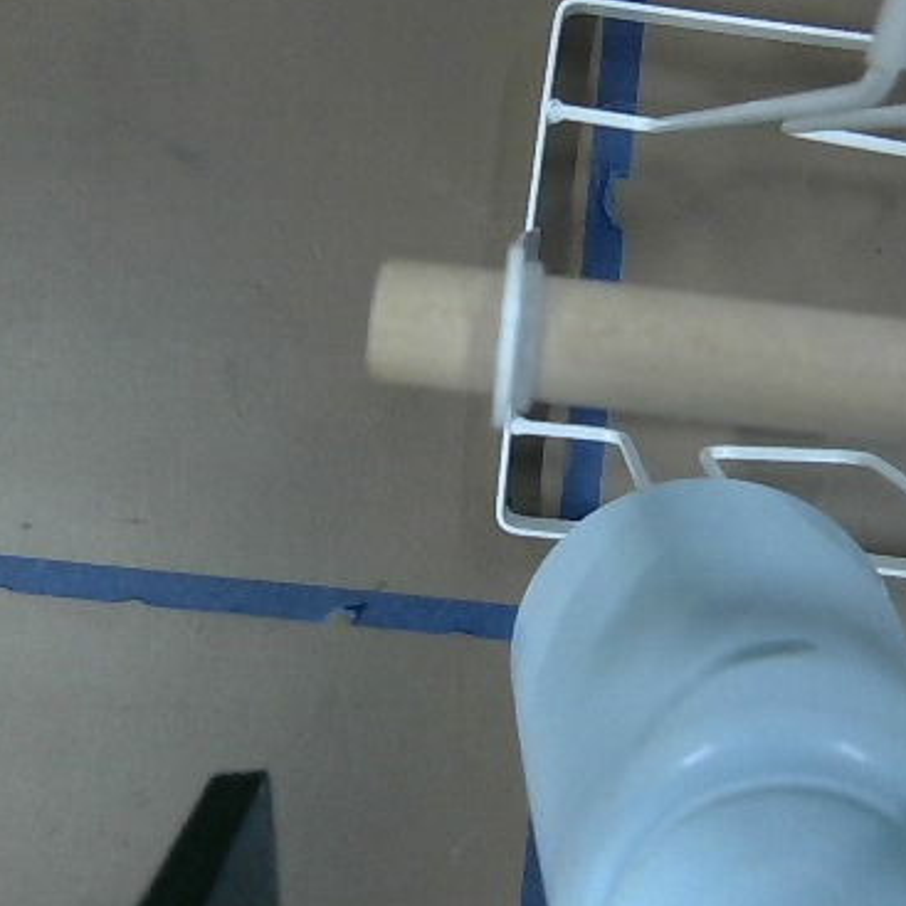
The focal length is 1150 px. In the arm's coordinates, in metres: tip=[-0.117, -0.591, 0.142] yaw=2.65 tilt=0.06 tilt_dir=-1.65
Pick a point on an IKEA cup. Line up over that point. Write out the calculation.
IKEA cup: pixel (724, 724)
Where the gripper would land: (615, 791)
Gap right in the picture ≈ 0.013 m
Gap up in the picture ≈ 0.014 m
Picture right, in the arm's axes = (cos(yaw), sin(yaw)) = (cos(2.65), sin(2.65)) = (-0.882, 0.472)
Picture up, in the arm's axes = (-sin(yaw), cos(yaw)) = (-0.472, -0.882)
Move = gap right · picture right + gap up · picture up = 0.013 · (-0.882, 0.472) + 0.014 · (-0.472, -0.882) = (-0.018, -0.006) m
Target = tip + move = (-0.117, -0.591) + (-0.018, -0.006) = (-0.135, -0.597) m
Distance to move = √((-0.018)² + (-0.006)²) = 0.019 m
Lined up to begin with (within 0.02 m)? 0.019 < 0.02, so yes
